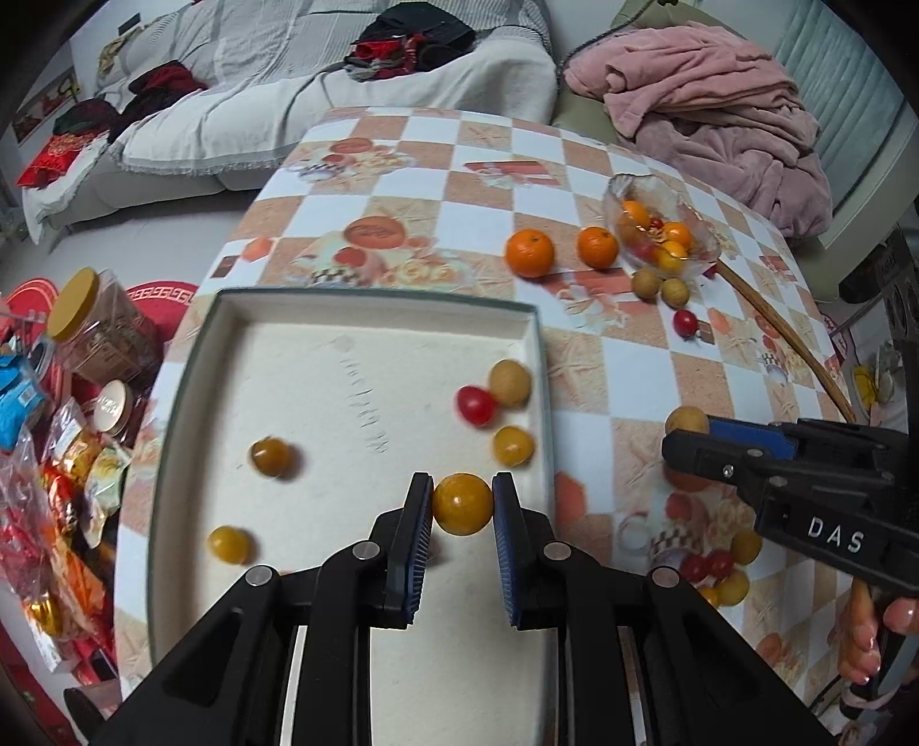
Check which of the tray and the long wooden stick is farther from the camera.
It would be the long wooden stick.
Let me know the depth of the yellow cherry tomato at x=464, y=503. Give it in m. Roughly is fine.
The yellow cherry tomato at x=464, y=503 sits about 0.11 m away.
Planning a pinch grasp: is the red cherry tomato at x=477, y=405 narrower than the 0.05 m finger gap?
Yep
